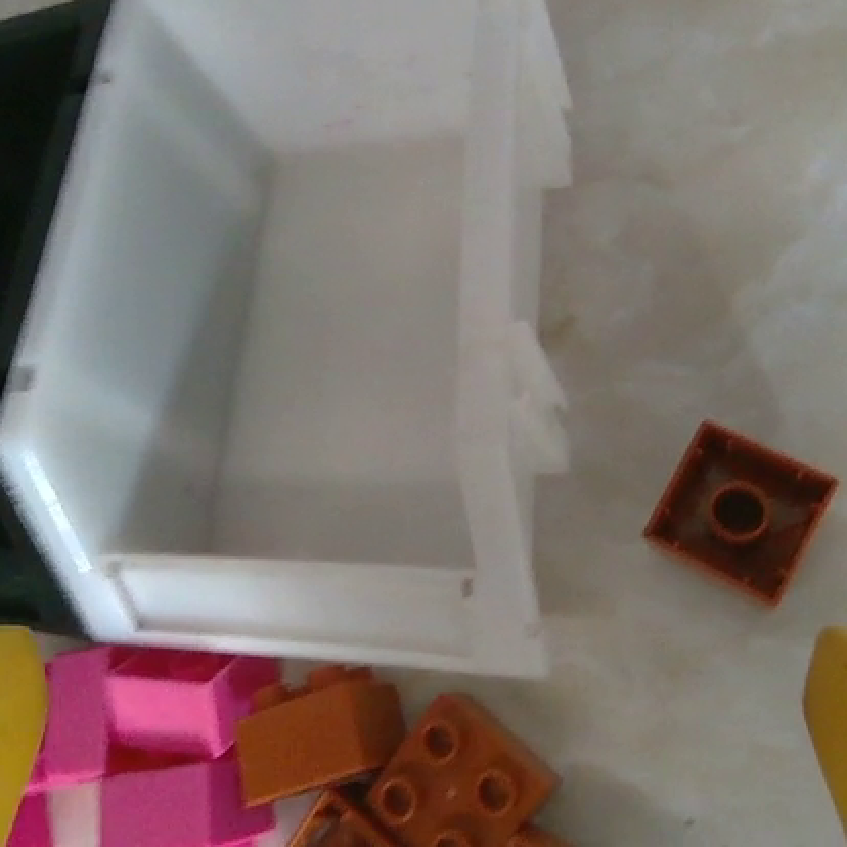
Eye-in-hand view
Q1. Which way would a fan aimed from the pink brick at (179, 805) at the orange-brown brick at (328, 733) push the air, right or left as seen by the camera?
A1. right

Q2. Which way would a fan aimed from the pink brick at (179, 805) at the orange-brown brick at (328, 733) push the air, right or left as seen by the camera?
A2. right

